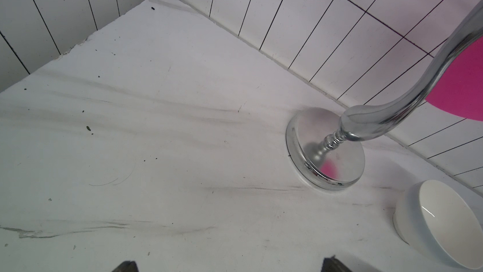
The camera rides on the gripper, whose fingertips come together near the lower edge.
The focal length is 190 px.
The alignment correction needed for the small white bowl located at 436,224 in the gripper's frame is 36 cm right and 15 cm down.
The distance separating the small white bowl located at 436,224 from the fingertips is 44 cm.
